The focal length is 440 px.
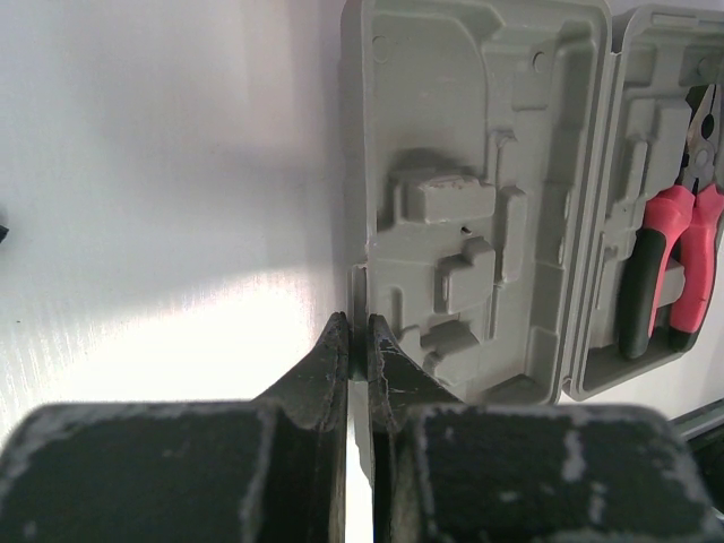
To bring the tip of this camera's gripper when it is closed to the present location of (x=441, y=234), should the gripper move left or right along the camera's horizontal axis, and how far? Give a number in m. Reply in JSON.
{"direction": "right", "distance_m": 0.033}

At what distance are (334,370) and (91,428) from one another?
0.065 metres

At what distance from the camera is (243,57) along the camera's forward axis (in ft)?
0.471

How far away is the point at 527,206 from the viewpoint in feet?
0.679

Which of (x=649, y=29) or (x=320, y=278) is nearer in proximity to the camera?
(x=320, y=278)

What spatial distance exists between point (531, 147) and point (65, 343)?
0.199 meters

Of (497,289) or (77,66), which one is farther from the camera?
(497,289)

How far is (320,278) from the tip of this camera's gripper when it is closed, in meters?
0.039

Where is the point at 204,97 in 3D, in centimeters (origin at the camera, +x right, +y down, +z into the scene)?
(-5.2, -5.7, 14.2)

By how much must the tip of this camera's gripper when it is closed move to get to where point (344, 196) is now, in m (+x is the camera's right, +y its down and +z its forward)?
(-0.006, -0.047, 0.014)

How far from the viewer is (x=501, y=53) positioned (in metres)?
0.175

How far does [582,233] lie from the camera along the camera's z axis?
0.210 metres

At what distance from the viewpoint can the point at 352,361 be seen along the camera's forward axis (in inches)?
4.01

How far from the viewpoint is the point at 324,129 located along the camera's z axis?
0.163 meters

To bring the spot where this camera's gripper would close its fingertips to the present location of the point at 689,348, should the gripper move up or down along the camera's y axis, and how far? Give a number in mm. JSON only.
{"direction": "down", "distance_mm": 32}

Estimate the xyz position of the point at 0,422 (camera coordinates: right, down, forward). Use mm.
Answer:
(-119, 49, 143)

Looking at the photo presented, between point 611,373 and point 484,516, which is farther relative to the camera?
point 611,373

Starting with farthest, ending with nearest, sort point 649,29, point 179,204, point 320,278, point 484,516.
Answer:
1. point 649,29
2. point 320,278
3. point 179,204
4. point 484,516

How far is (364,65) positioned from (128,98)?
73mm

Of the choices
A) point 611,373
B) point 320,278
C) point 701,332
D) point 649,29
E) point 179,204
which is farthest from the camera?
point 701,332

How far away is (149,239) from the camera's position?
0.147 m

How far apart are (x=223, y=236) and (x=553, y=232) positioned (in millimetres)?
154

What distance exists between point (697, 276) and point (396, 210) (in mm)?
221

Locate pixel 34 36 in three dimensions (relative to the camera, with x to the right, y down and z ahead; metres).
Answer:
(-0.090, -0.064, 0.119)

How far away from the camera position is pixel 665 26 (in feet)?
0.656

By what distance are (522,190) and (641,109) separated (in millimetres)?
83

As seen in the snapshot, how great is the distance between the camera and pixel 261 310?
173 mm
